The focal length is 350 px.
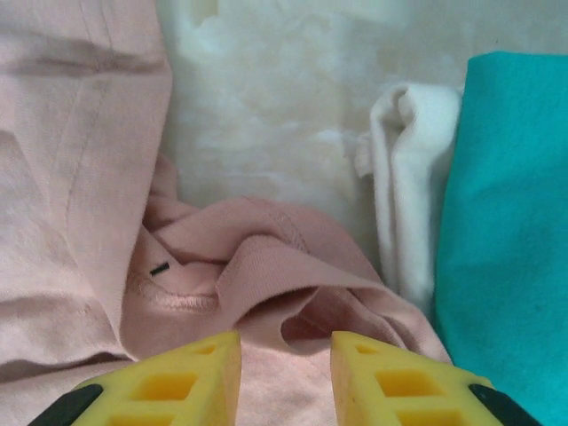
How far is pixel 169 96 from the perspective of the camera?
0.13 m

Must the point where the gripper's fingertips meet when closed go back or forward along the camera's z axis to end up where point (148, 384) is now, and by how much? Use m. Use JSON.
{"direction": "back", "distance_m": 0.025}

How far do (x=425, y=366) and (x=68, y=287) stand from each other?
121mm

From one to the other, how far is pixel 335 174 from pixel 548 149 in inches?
2.84

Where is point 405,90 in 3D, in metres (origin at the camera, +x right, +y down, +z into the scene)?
(0.039, -0.041, 0.112)

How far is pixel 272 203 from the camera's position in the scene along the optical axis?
0.430ft

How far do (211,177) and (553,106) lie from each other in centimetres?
11.4

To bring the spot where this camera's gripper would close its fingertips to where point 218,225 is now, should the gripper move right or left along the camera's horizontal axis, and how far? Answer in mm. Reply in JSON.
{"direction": "left", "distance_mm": 22}

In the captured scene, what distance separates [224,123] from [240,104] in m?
0.01

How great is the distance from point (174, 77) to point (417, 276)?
117 mm

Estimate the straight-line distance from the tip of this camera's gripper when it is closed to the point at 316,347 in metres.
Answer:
0.03

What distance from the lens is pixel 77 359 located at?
0.13m

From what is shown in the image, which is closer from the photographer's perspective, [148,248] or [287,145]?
[148,248]

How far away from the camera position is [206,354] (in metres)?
0.08

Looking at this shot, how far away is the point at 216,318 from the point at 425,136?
0.302ft

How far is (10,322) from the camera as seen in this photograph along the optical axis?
0.402 ft

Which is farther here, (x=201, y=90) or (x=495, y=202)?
(x=201, y=90)

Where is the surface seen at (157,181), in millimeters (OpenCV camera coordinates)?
(-43, -12, 117)

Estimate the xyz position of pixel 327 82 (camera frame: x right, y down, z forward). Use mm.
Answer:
(18, -56, 145)

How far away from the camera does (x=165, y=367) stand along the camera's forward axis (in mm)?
71

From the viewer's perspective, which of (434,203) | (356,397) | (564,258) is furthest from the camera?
(434,203)

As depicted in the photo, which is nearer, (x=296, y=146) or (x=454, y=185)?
(x=454, y=185)

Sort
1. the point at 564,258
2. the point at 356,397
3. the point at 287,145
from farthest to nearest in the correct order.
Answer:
the point at 287,145 → the point at 564,258 → the point at 356,397

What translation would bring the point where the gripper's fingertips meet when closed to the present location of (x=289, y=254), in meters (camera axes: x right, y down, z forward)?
(0.001, -0.023, 0.018)

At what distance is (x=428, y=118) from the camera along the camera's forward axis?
112 millimetres

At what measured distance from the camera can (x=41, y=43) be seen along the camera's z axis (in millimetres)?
123

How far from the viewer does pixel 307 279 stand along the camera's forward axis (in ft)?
0.33
